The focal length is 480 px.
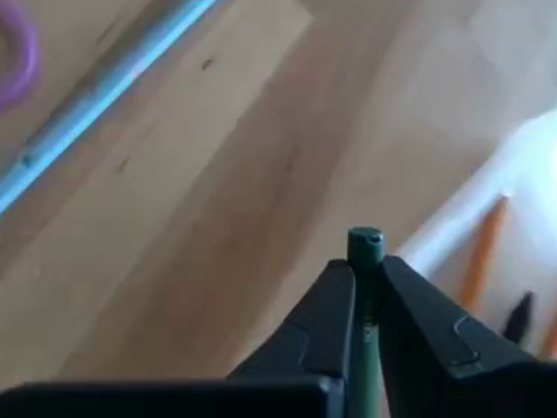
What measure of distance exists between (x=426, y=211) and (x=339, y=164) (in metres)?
0.042

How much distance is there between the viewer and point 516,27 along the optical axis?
8.17 inches

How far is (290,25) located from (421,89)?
6.0cm

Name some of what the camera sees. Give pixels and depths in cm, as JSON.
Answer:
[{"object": "thin green pencil", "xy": [367, 241], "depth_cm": 9.8}]

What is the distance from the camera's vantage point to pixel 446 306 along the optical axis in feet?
0.247

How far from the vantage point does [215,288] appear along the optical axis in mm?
151

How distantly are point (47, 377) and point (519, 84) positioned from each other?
21.4 centimetres

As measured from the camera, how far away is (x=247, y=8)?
158 mm

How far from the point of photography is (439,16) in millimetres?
190

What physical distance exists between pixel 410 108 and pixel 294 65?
0.051m

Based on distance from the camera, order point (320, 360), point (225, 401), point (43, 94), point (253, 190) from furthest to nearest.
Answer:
point (253, 190), point (43, 94), point (320, 360), point (225, 401)

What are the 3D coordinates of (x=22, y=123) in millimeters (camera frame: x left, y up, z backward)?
(68, 23, -131)

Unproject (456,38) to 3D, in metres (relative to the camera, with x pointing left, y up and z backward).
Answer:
(-0.076, 0.072, -0.193)

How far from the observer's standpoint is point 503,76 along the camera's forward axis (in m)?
0.203

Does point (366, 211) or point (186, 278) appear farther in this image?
point (366, 211)

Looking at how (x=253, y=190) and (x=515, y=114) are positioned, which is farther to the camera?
(x=515, y=114)

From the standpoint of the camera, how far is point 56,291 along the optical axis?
0.134 metres

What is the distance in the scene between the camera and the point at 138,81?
0.143m
